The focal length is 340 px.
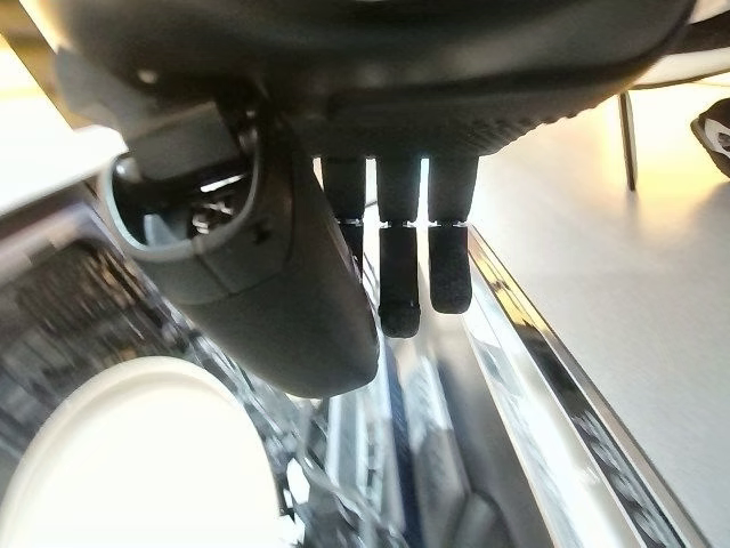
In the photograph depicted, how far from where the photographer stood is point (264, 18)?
0.040 metres

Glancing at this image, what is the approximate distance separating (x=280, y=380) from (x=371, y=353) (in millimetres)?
25

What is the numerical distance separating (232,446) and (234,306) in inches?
9.66

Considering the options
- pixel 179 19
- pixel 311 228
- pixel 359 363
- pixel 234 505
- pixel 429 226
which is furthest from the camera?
pixel 234 505

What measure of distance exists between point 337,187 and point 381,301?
47mm

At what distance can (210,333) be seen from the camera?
0.068 metres

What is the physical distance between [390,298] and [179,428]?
0.224 meters

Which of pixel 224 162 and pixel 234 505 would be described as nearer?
pixel 224 162

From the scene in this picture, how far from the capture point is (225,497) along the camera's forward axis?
24.5 cm

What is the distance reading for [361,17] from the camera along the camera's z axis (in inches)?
1.61

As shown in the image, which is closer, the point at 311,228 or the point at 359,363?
the point at 311,228

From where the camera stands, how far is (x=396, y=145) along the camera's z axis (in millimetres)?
77

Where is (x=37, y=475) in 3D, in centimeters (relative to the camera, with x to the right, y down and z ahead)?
(-21.7, 12.7, 22.5)

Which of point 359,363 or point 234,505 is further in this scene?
point 234,505

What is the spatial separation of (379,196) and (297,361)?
0.076 meters

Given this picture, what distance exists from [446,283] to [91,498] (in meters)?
0.278

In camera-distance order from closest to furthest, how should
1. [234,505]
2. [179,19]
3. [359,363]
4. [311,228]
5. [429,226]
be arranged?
[179,19]
[311,228]
[359,363]
[429,226]
[234,505]

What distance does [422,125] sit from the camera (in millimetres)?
64

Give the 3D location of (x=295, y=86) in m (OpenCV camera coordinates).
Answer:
(-0.010, -0.029, 0.050)

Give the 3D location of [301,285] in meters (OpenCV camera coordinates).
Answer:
(-0.011, 0.000, 0.063)

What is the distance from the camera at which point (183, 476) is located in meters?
0.248

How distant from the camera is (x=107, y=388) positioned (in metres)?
0.261

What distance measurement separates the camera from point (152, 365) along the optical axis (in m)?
0.276
